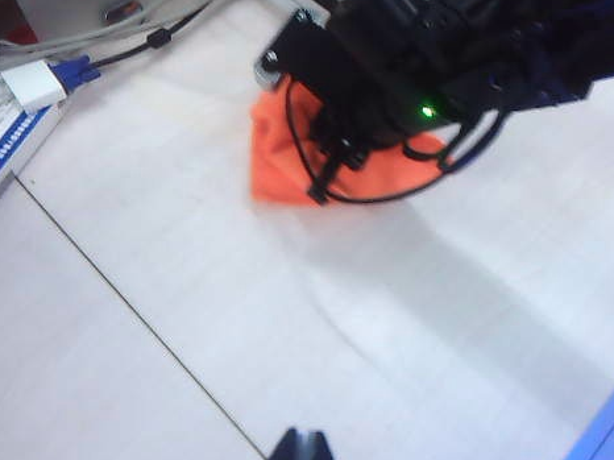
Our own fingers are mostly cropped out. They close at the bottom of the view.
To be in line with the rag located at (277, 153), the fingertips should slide 67 millimetres left.
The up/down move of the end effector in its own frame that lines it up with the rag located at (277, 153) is 130 millimetres down.
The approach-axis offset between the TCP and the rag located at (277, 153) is 394 millimetres.
